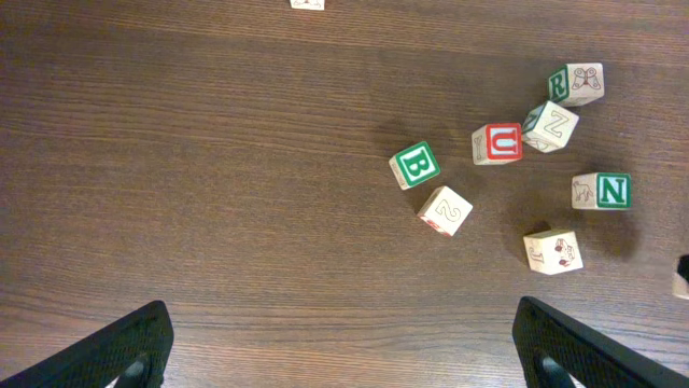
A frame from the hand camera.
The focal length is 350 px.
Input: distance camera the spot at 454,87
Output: roughly 327 mm
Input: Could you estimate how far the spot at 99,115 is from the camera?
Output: roughly 318 mm
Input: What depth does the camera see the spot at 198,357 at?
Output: roughly 305 mm
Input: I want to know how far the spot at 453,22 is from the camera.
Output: roughly 332 mm
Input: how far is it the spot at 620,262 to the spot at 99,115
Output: roughly 498 mm
